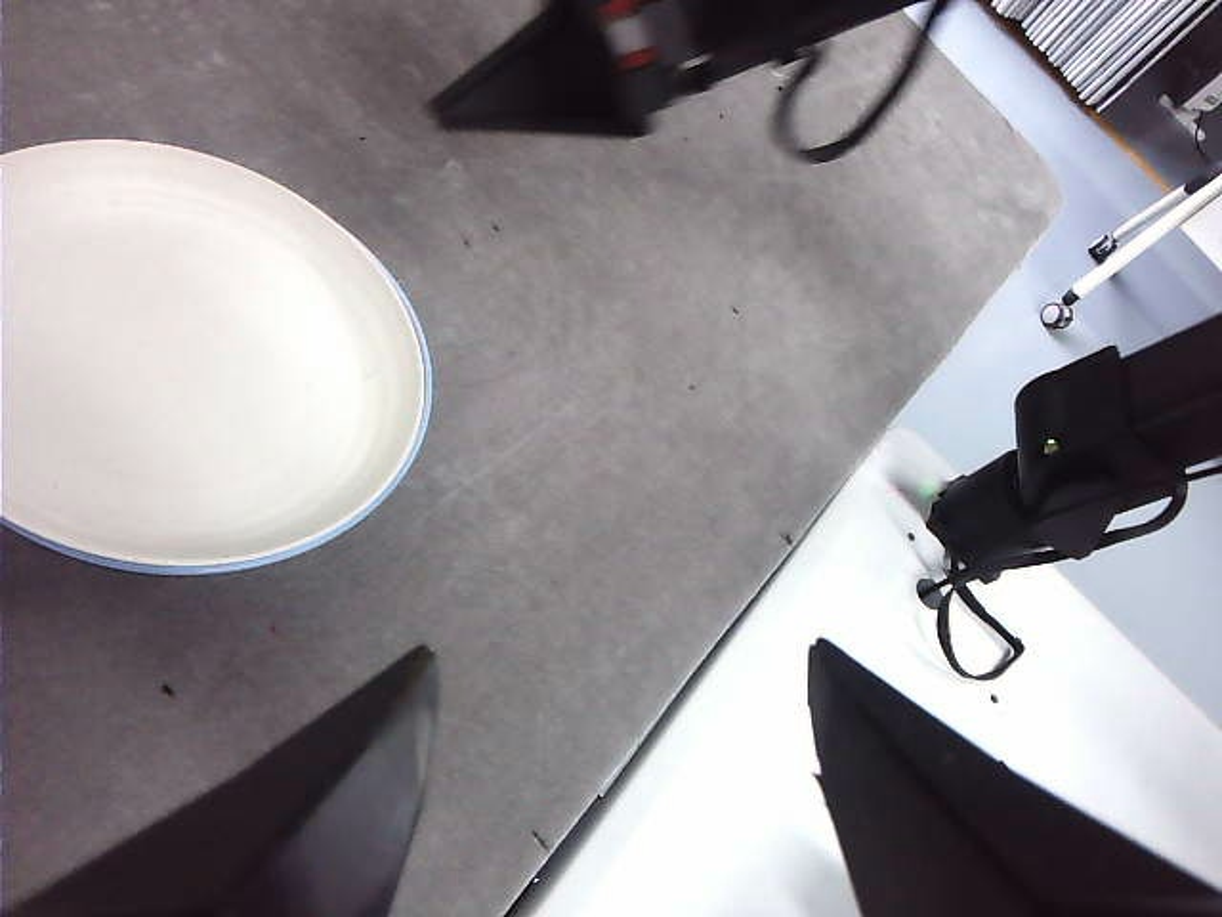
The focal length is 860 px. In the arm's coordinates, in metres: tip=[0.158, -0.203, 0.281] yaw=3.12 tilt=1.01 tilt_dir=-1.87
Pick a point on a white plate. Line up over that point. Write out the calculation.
White plate: at (218, 383)
Where the gripper would land: (349, 902)
Error right in the picture ≈ -0.090 m
Error up in the picture ≈ 0.176 m
Picture right, in the arm's axes = (cos(yaw), sin(yaw)) = (cos(3.12), sin(3.12)) = (-1.000, 0.022)
Picture up, in the arm's axes = (-sin(yaw), cos(yaw)) = (-0.022, -1.000)
Move = error right × picture right + error up × picture up = -0.090 × (-1.000, 0.022) + 0.176 × (-0.022, -1.000) = (0.086, -0.178) m
Goal = tip + move = (0.158, -0.203) + (0.086, -0.178) = (0.244, -0.381) m
Length of the move = √(0.086² + (-0.178)²) = 0.198 m
Lined up before moving (within 0.02 m)? 0.198 ≥ 0.02, so no
